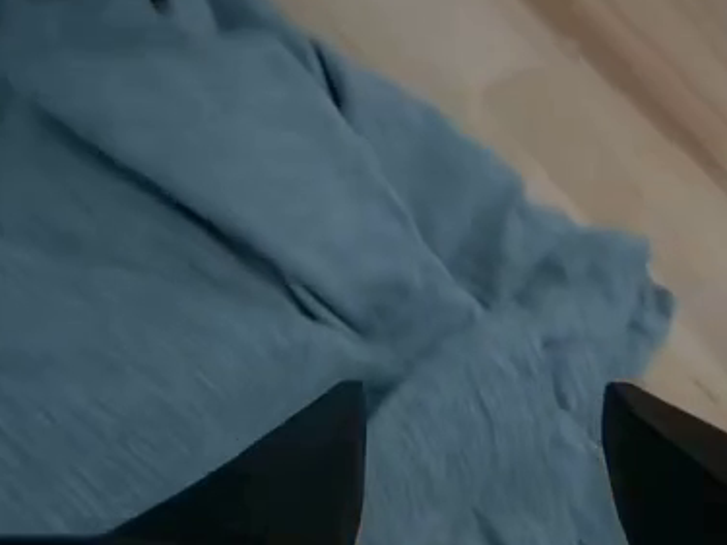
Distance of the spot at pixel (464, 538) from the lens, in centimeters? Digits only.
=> 20.2
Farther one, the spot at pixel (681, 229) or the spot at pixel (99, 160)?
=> spot at pixel (681, 229)
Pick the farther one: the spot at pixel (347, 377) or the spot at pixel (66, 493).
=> spot at pixel (347, 377)
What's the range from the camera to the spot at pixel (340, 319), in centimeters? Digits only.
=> 22.2
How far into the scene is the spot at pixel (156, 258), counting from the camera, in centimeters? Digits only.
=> 21.6
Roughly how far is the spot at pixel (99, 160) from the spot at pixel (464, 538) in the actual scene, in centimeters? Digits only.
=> 17.5
